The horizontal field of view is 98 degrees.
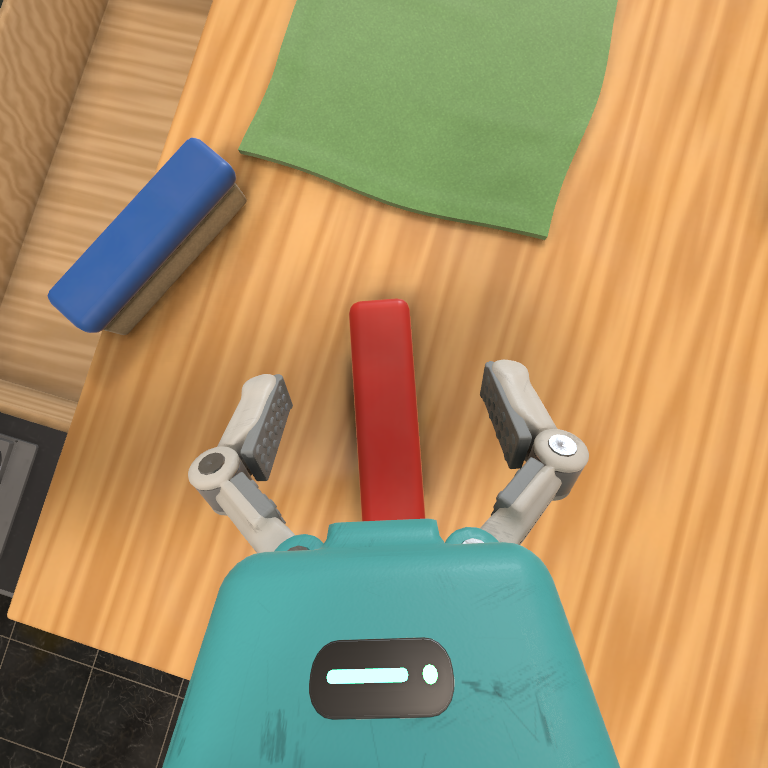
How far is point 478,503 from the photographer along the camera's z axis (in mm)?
235

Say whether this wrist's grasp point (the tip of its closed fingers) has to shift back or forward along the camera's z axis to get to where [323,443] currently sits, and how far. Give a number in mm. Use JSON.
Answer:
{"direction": "forward", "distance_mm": 121}

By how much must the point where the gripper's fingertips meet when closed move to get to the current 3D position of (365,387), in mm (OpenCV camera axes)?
(-12, 3, 85)

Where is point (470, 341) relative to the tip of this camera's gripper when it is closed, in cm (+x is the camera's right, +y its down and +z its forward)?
(6.3, -3.1, 12.2)

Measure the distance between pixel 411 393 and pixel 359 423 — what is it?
1.47 inches

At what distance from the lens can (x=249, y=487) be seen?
8.3 centimetres

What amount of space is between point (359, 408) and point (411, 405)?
1.27 inches

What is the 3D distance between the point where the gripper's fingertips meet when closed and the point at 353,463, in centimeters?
13.5

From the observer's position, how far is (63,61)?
16.23 inches

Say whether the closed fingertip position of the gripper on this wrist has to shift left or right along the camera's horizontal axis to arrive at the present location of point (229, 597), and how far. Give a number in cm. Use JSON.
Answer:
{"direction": "left", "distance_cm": 2.5}

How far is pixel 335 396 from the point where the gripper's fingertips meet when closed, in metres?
0.129

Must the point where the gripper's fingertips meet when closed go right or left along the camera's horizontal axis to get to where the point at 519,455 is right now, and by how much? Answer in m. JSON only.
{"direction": "right", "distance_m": 0.038}

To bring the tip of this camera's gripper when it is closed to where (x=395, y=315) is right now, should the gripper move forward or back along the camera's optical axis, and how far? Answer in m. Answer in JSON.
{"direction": "forward", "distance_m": 0.087}

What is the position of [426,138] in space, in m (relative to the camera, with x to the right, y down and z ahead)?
(0.032, -0.185, 0.249)

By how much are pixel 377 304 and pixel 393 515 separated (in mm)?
130

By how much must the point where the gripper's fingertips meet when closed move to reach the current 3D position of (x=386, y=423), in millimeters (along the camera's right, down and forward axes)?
(2, 25, 83)

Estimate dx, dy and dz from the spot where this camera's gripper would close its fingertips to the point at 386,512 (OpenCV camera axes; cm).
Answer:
(0.1, 7.8, 8.0)

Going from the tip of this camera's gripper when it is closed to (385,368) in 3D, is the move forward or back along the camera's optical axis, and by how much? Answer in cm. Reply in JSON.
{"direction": "forward", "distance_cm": 8.5}

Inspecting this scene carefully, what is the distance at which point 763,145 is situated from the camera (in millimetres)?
244

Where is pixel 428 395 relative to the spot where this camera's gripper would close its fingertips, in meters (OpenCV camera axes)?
(0.032, 0.009, 0.121)
